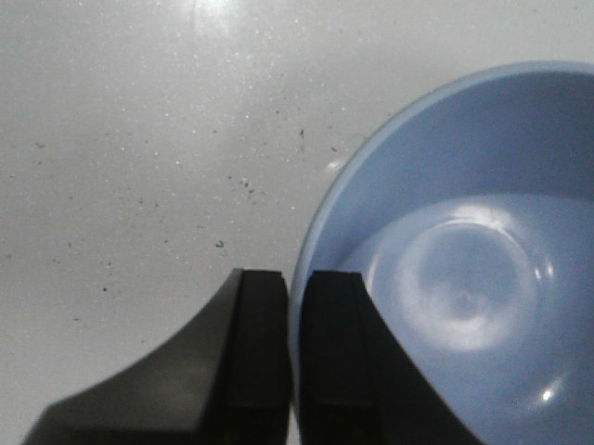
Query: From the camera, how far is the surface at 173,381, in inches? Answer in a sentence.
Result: The depth of the surface at 173,381 is 2.8 inches.
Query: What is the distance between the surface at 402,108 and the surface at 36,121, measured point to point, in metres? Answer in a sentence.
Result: The surface at 402,108 and the surface at 36,121 are 0.131 metres apart.
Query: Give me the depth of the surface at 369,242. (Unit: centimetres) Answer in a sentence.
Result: The surface at 369,242 lies at roughly 15.8 centimetres from the camera.
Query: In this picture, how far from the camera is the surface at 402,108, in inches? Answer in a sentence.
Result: The surface at 402,108 lies at roughly 6.7 inches from the camera.
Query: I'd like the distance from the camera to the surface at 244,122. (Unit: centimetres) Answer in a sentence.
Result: From where the picture was taken, the surface at 244,122 is about 16.6 centimetres away.
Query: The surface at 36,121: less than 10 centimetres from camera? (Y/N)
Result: N
